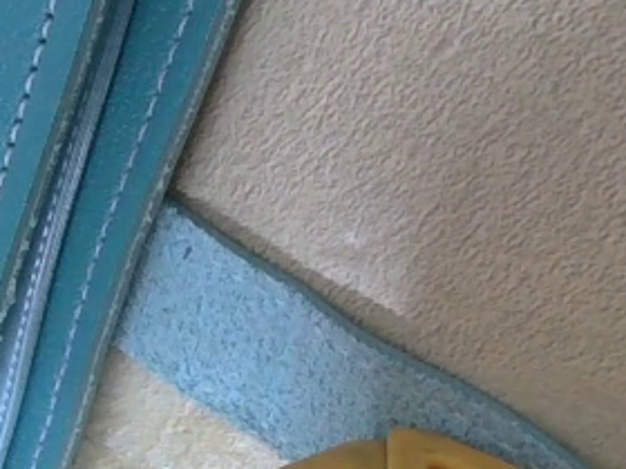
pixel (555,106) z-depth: 7.4 cm.
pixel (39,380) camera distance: 10.6 cm.
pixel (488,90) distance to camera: 7.6 cm.
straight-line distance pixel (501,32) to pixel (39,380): 6.7 cm.
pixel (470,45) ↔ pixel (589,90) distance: 1.1 cm.
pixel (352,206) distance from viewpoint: 8.7 cm.
